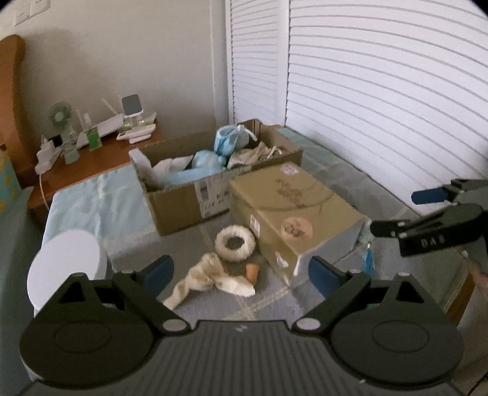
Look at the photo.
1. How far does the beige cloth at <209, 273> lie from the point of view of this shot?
21.1 centimetres
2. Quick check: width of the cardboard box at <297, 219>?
10.1 centimetres
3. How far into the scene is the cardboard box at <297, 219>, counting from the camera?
21.0 centimetres
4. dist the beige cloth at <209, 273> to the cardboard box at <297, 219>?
9.9 centimetres
